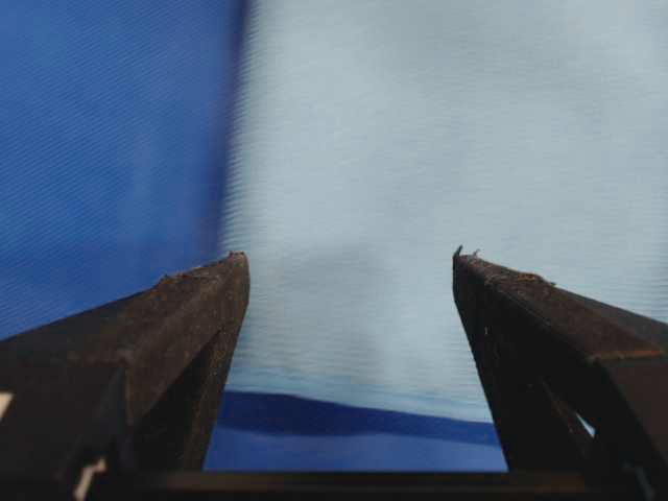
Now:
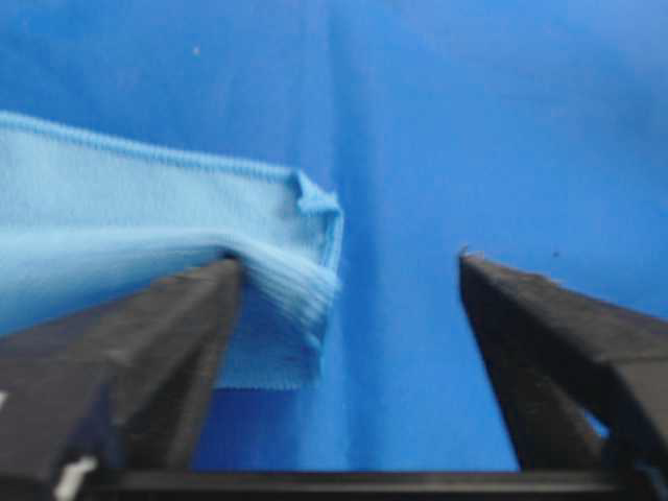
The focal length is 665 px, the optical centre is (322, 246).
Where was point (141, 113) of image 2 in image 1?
out of view
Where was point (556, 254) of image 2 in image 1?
out of view
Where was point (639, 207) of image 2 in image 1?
out of view
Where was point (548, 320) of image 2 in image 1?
on the gripper
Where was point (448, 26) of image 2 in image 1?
out of view
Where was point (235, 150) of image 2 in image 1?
out of view
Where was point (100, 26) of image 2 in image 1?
out of view
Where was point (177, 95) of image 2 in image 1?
out of view
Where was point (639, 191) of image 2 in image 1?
out of view
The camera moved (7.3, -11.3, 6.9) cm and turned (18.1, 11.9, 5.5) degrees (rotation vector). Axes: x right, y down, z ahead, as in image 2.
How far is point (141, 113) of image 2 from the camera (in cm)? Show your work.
Same point in image 1: out of view, so can't triangulate
Depth ≈ 26.8 cm
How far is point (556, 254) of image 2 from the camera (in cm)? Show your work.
Same point in image 1: out of view, so can't triangulate
Depth ≈ 27.5 cm
